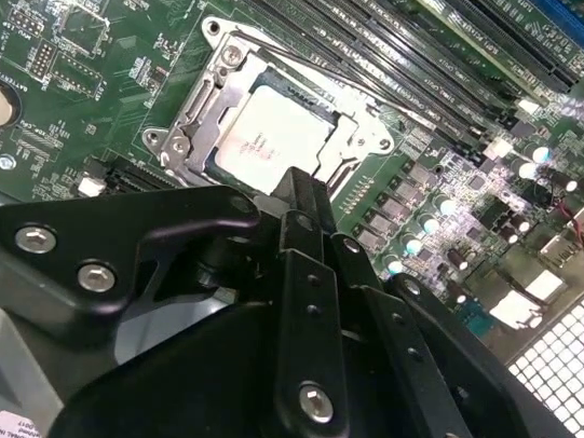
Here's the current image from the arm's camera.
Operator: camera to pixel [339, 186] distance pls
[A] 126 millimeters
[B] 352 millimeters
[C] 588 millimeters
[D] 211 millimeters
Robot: [D] 211 millimeters
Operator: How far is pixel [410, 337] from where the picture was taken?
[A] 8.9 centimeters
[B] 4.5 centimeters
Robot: [A] 8.9 centimeters
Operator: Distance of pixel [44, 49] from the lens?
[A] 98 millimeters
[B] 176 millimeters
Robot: [B] 176 millimeters
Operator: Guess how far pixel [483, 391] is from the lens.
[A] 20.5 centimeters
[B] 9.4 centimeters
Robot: [B] 9.4 centimeters
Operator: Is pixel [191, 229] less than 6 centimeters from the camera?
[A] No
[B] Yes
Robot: [A] No
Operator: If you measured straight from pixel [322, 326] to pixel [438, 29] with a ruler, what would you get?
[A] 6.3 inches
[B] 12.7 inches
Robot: [A] 6.3 inches
